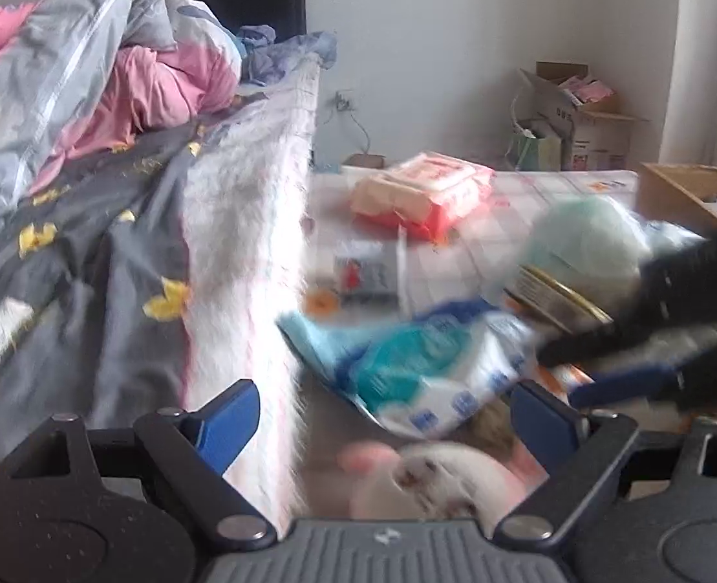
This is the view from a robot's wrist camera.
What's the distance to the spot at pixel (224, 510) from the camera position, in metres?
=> About 0.066 metres.
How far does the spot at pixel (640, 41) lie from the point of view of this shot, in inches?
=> About 58.2 inches.
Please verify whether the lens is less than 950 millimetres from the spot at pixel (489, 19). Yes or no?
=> No.
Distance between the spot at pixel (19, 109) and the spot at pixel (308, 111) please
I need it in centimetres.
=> About 61.9 centimetres.
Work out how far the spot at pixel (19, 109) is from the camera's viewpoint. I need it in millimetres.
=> About 583 millimetres.
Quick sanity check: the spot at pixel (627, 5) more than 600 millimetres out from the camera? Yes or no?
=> Yes.
